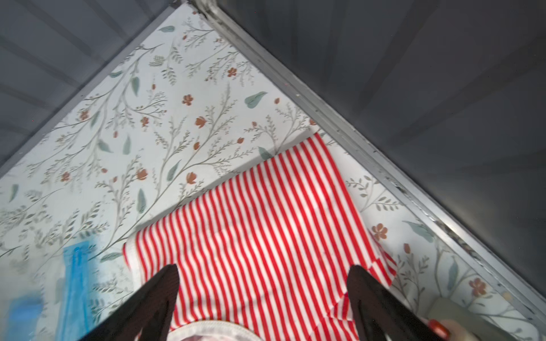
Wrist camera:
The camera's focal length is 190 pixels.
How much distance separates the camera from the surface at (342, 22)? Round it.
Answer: 17 centimetres
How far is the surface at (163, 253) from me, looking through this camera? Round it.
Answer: 23 centimetres
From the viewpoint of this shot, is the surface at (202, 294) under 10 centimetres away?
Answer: no
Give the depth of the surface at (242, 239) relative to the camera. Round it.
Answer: 23 centimetres
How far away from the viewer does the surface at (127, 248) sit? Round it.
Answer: 25 centimetres
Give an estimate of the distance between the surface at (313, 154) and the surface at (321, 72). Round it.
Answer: 10 centimetres
